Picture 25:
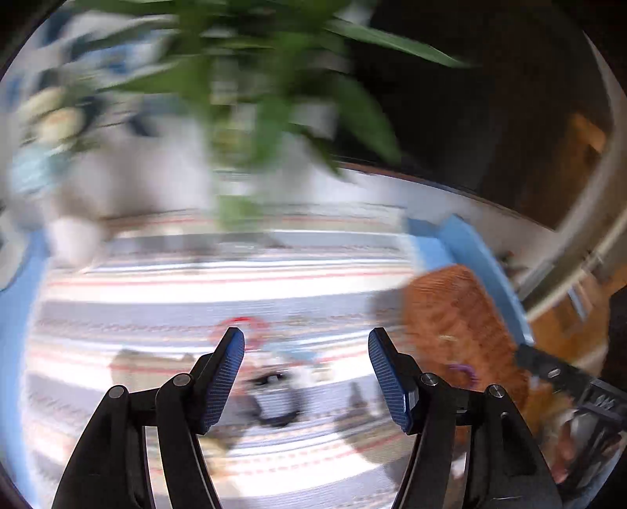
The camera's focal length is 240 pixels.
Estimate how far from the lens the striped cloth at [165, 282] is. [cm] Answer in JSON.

{"value_cm": 30.7}

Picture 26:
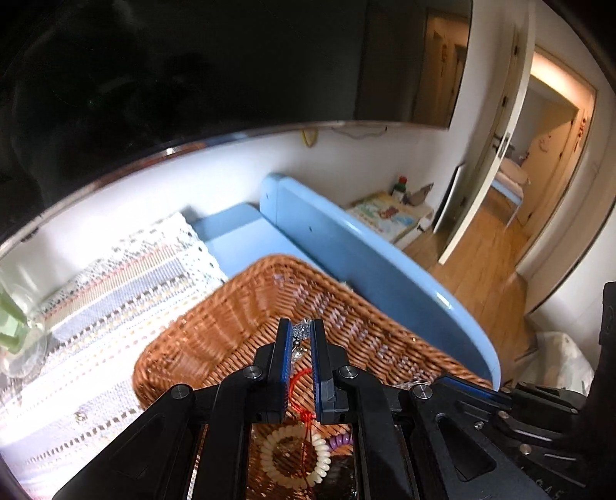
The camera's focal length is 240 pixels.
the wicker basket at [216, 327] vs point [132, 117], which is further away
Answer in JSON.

{"value": "wicker basket at [216, 327]"}

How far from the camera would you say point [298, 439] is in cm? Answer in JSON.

{"value_cm": 14.7}

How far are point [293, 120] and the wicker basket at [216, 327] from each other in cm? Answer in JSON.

{"value_cm": 22.5}

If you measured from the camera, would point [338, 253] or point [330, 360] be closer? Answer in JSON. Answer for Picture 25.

{"value": "point [330, 360]"}

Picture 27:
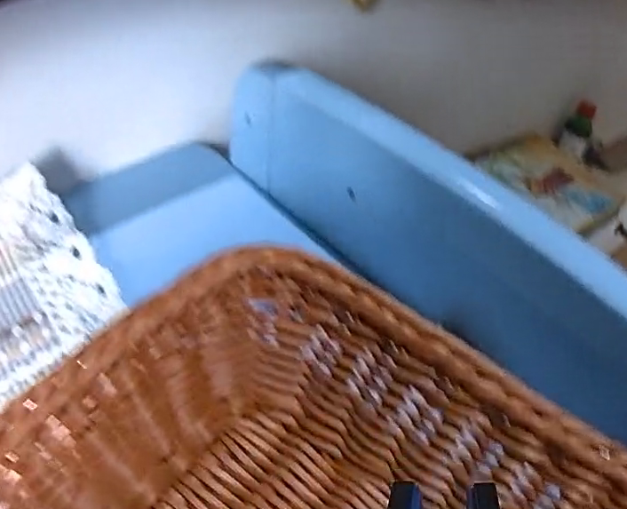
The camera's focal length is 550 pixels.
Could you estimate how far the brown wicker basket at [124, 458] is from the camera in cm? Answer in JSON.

{"value_cm": 17.2}

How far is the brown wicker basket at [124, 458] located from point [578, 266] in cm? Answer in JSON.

{"value_cm": 18.0}

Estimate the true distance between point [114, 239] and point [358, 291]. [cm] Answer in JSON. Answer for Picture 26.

{"value_cm": 34.8}

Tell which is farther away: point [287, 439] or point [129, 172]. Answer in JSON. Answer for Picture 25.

{"value": "point [129, 172]"}

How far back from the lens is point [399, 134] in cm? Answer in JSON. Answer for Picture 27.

{"value_cm": 25.1}

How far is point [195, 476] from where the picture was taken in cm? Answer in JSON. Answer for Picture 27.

{"value_cm": 18.9}

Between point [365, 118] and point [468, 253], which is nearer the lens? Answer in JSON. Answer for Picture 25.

{"value": "point [365, 118]"}

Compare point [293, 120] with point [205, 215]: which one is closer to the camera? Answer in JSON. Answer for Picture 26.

{"value": "point [293, 120]"}

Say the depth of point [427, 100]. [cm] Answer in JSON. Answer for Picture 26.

{"value_cm": 37.2}

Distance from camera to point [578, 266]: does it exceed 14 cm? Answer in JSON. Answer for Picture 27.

{"value": true}

